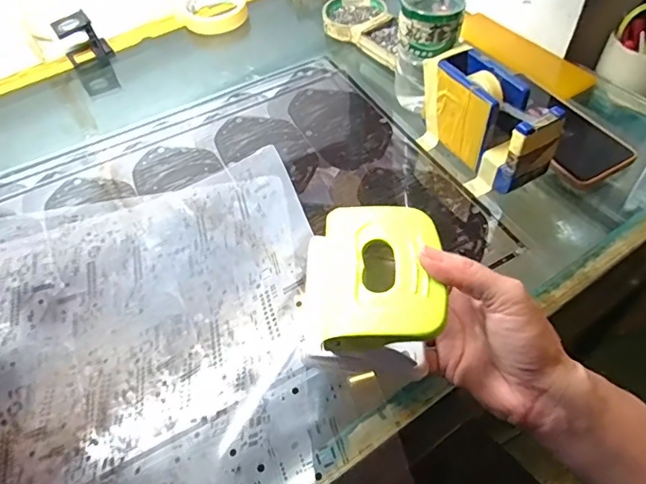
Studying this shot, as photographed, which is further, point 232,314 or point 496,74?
point 496,74

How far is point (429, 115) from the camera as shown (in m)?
0.504

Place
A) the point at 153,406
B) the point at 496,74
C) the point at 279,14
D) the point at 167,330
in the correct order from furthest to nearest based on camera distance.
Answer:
the point at 279,14 → the point at 496,74 → the point at 167,330 → the point at 153,406

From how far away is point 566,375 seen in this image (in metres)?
0.281

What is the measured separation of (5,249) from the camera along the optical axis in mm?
462

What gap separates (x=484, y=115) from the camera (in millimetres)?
431

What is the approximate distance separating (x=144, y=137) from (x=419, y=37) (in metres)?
0.315

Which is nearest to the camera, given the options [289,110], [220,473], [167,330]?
[220,473]

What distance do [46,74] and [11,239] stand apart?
12.61 inches

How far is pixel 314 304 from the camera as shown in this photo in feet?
1.014

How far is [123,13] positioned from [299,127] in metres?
0.371

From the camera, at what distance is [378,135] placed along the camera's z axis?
0.524m

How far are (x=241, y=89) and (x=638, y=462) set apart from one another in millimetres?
529

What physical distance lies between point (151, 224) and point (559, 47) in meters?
0.504

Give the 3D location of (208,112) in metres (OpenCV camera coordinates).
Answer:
(-0.133, -0.151, 0.571)

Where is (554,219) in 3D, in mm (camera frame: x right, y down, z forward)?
(322, -32, 676)

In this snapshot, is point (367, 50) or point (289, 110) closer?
point (289, 110)

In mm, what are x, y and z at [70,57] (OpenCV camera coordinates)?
(-343, -251, 670)

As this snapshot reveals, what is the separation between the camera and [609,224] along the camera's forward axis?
0.636 metres

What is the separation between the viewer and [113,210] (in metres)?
0.483

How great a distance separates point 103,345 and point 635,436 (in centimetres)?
37.3

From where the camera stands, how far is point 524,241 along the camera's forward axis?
1.388ft

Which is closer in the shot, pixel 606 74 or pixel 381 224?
pixel 381 224
